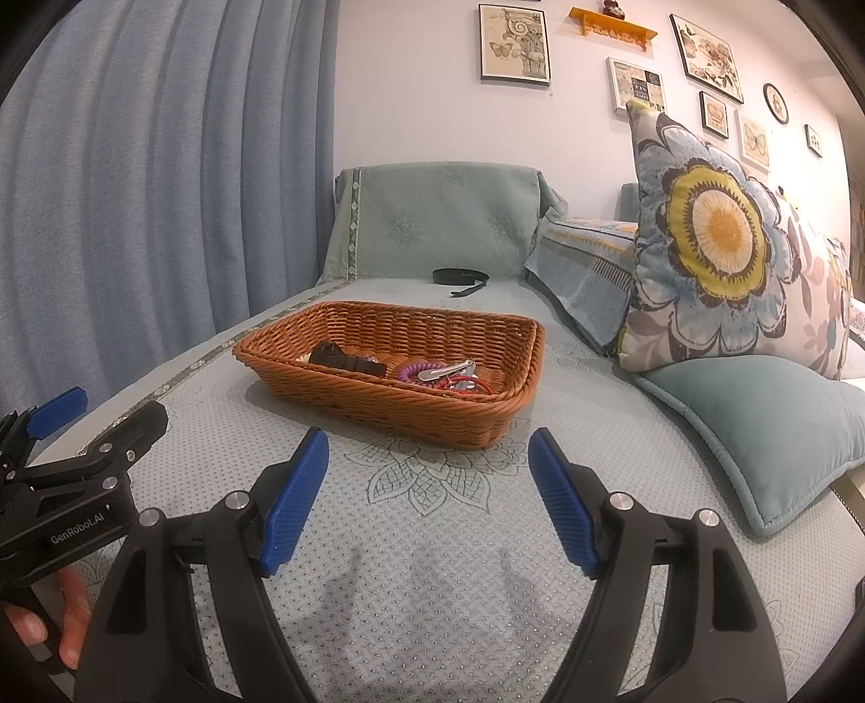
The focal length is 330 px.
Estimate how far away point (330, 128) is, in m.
1.143
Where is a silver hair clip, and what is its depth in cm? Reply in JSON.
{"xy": [452, 369], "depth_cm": 31.7}
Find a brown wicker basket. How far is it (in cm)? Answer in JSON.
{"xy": [379, 400], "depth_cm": 24.5}
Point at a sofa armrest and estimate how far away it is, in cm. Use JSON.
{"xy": [438, 217], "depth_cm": 112.5}
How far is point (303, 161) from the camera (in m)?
1.032
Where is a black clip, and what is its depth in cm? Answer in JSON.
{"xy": [346, 360], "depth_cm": 26.9}
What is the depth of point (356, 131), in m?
1.185
